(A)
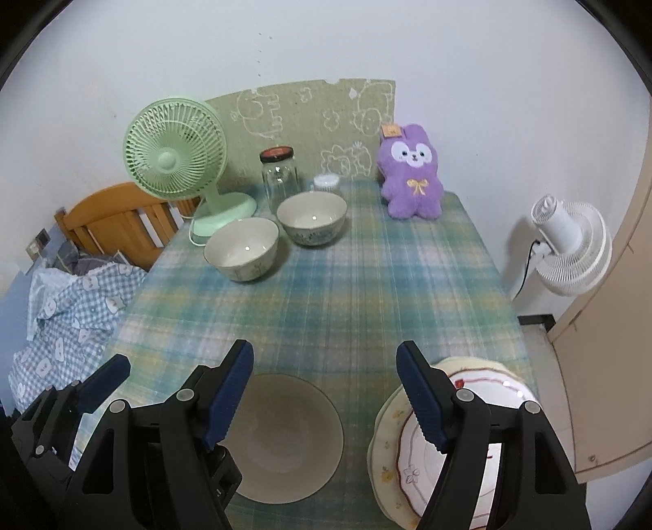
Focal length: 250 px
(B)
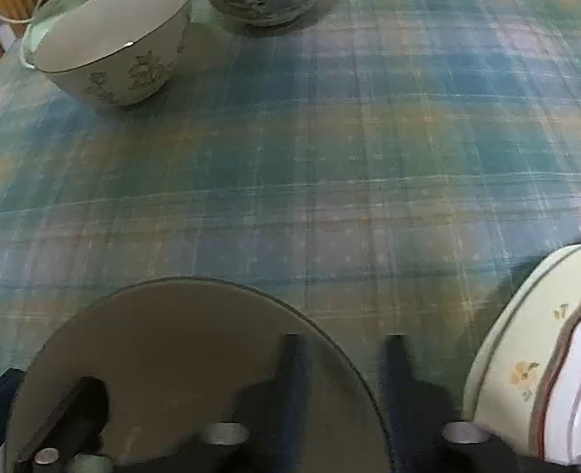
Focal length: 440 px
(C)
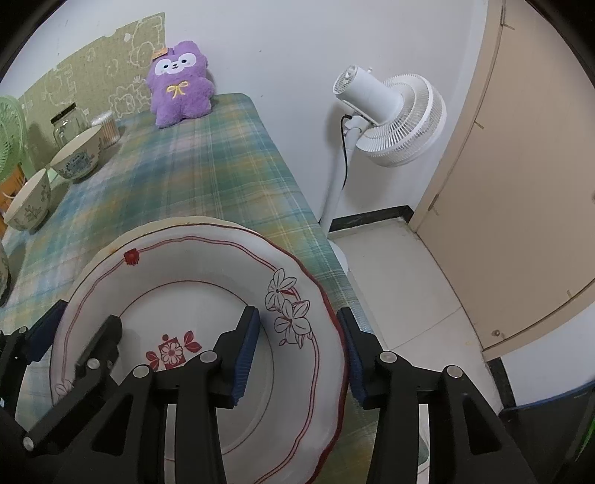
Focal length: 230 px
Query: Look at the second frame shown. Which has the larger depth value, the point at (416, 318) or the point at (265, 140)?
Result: the point at (265, 140)
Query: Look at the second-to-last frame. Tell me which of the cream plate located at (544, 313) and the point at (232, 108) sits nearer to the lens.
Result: the cream plate located at (544, 313)
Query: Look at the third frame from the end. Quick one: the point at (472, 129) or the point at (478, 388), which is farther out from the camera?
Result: the point at (472, 129)
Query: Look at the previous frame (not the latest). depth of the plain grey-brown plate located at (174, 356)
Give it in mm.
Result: about 155 mm
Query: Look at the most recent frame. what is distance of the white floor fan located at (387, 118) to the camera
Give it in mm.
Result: about 445 mm
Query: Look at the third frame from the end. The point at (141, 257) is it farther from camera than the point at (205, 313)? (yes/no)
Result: yes
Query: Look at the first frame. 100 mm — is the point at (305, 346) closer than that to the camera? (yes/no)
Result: no
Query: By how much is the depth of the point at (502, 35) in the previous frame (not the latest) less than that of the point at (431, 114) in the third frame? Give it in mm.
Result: 51 mm
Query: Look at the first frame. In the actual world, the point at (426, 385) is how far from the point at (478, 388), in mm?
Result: about 202 mm
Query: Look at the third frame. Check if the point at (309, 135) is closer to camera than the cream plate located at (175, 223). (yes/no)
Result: no
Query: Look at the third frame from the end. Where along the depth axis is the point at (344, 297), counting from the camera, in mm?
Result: about 370 mm
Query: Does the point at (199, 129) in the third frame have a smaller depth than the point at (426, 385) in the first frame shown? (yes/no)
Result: no
